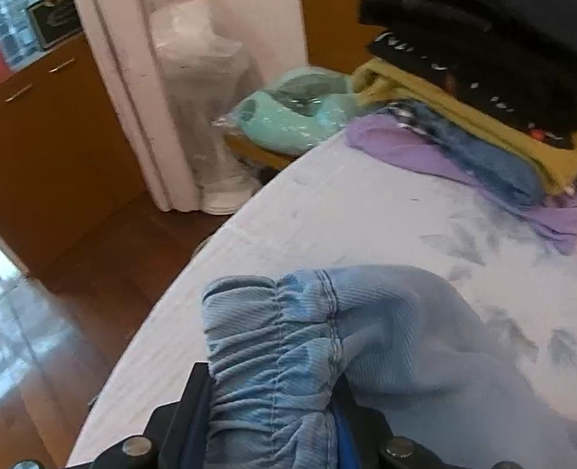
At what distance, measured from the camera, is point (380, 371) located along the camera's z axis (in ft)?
0.39

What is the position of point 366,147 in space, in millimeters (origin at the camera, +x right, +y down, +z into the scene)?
(76, -85, 352)

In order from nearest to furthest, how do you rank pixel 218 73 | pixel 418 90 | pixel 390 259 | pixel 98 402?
pixel 98 402, pixel 390 259, pixel 418 90, pixel 218 73

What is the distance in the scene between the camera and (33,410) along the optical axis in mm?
936

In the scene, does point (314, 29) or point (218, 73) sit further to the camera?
point (218, 73)

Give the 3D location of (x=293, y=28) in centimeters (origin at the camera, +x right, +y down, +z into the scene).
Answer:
(2.1, -56.8, 92.6)

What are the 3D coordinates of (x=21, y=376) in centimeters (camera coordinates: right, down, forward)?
(-95.7, 48.3, 102.7)

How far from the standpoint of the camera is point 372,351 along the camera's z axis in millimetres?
120

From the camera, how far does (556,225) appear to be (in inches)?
10.12

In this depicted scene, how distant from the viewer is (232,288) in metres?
0.11

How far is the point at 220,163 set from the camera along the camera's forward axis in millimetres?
1278

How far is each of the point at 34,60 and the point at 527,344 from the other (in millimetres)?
1249

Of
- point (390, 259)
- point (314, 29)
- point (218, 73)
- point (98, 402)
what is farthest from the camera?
point (218, 73)

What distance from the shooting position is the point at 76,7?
0.85m

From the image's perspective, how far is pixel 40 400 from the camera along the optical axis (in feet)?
3.16

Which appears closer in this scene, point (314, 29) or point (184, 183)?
point (314, 29)

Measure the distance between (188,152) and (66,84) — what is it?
19.12 inches

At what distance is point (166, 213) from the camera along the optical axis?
1435mm

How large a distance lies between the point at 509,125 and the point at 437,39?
0.09 m

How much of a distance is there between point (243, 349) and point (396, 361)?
5.4 centimetres

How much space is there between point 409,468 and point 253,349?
2.19 inches

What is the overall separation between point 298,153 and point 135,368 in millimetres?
472

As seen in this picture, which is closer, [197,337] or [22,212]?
[197,337]
